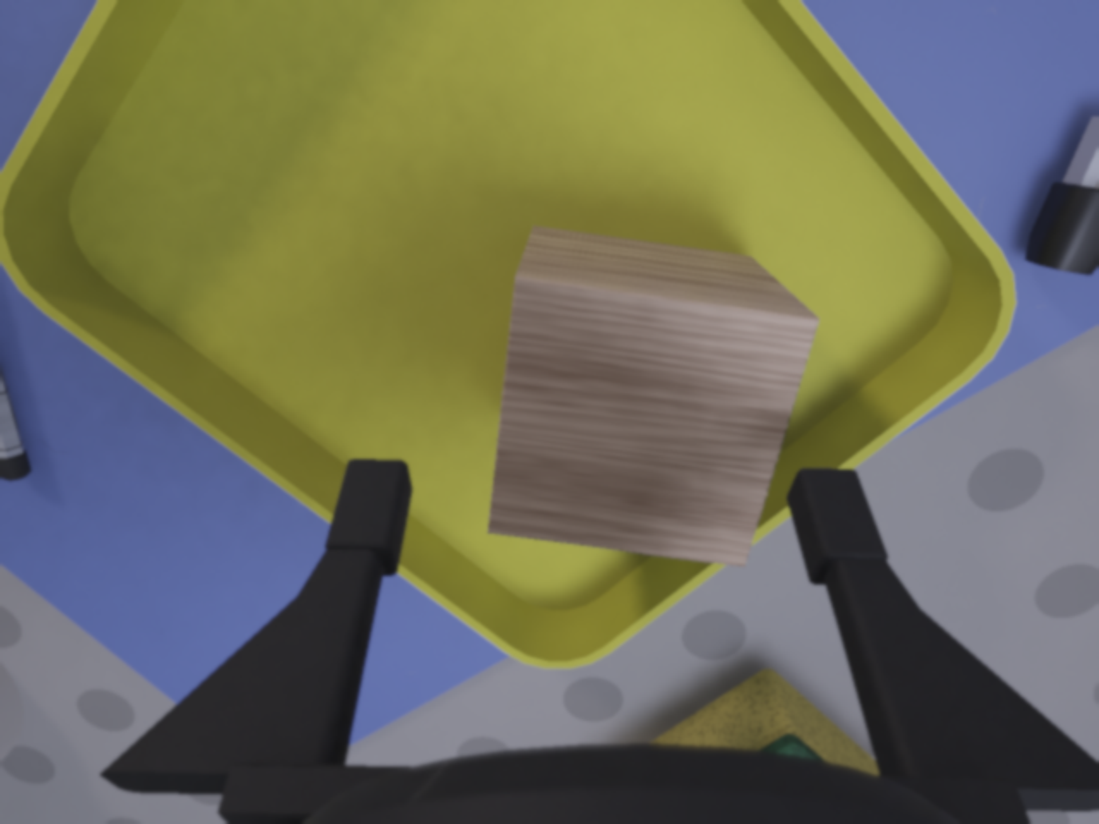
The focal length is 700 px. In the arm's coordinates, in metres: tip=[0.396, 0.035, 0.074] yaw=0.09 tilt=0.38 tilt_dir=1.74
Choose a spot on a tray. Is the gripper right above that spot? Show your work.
Tray: pixel (402, 210)
Where the gripper would land: (598, 444)
Error right in the picture ≈ -0.050 m
Error up in the picture ≈ 0.037 m
Picture right, in the arm's axes = (cos(yaw), sin(yaw)) = (cos(0.09), sin(0.09)) = (0.996, 0.090)
Picture up, in the arm's axes = (-sin(yaw), cos(yaw)) = (-0.090, 0.996)
Move = error right × picture right + error up × picture up = -0.050 × (0.996, 0.090) + 0.037 × (-0.090, 0.996) = (-0.053, 0.032) m
Goal = tip + move = (0.396, 0.035) + (-0.053, 0.032) = (0.343, 0.067) m
Length of the move = √((-0.053)² + 0.032²) = 0.062 m
Lined up (within 0.02 m)? 0.062 ≥ 0.02, so no
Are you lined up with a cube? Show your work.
Cube: pixel (644, 395)
Where the gripper would land: (598, 444)
Error right in the picture ≈ 0.008 m
Error up in the picture ≈ 0.010 m
Picture right, in the arm's axes = (cos(yaw), sin(yaw)) = (cos(0.09), sin(0.09)) = (0.996, 0.090)
Picture up, in the arm's axes = (-sin(yaw), cos(yaw)) = (-0.090, 0.996)
Move = error right × picture right + error up × picture up = 0.008 × (0.996, 0.090) + 0.010 × (-0.090, 0.996) = (0.007, 0.011) m
Goal = tip + move = (0.396, 0.035) + (0.007, 0.011) = (0.403, 0.046) m
Length of the move = √(0.007² + 0.011²) = 0.013 m
Lined up (within 0.02 m)? 0.013 < 0.02, so yes
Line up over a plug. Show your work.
Plug: pixel (1070, 215)
Where the gripper would land: (598, 444)
Error right in the picture ≈ 0.110 m
Error up in the picture ≈ 0.040 m
Picture right, in the arm's axes = (cos(yaw), sin(yaw)) = (cos(0.09), sin(0.09)) = (0.996, 0.090)
Picture up, in the arm's axes = (-sin(yaw), cos(yaw)) = (-0.090, 0.996)
Move = error right × picture right + error up × picture up = 0.110 × (0.996, 0.090) + 0.040 × (-0.090, 0.996) = (0.106, 0.050) m
Goal = tip + move = (0.396, 0.035) + (0.106, 0.050) = (0.502, 0.085) m
Length of the move = √(0.106² + 0.050²) = 0.117 m
Lined up already (within 0.02 m)? 0.117 ≥ 0.02, so no
